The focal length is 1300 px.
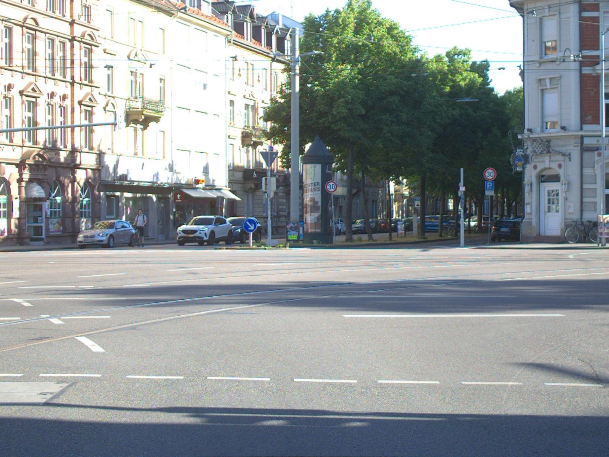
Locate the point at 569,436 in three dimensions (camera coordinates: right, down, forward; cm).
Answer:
(177, 138, 872)

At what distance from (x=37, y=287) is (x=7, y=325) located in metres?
7.38

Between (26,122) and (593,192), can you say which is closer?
(593,192)

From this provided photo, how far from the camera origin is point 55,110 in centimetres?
7016

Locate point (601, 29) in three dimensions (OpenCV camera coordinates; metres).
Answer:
(13.11, -8.73, 57.57)

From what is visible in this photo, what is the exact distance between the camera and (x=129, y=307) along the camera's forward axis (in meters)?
18.1

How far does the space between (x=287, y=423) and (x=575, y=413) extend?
2.22m

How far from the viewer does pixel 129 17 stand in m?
79.1

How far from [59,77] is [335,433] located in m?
64.1

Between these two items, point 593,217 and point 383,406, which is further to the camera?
point 593,217

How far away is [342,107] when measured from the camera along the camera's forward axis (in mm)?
67197

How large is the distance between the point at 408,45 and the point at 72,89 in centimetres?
1869

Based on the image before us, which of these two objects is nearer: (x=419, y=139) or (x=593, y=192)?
(x=593, y=192)

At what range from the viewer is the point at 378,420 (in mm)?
9109

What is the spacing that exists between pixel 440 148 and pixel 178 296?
2199 inches

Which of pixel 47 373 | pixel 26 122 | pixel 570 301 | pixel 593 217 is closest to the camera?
pixel 47 373

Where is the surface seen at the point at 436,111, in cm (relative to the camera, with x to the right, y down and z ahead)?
(708, -625, 6982)

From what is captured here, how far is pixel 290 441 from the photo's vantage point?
8268 mm

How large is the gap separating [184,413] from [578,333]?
7.10 meters

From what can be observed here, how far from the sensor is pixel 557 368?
39.9 ft

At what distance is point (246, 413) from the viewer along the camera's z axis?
918 cm

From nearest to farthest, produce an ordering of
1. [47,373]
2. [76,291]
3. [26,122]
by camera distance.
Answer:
[47,373]
[76,291]
[26,122]

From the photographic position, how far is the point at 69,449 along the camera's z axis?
7.83 m
